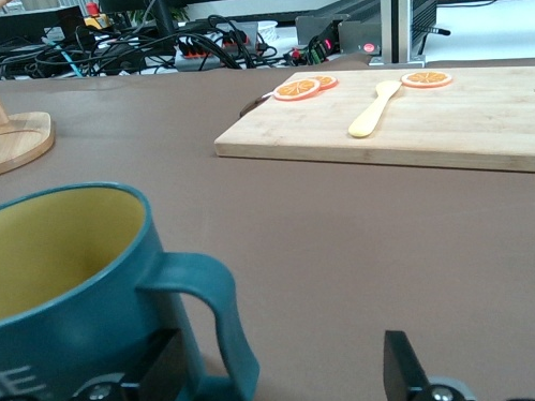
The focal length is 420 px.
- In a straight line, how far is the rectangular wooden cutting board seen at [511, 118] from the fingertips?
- 12.6 inches
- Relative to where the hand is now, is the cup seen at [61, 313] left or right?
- left
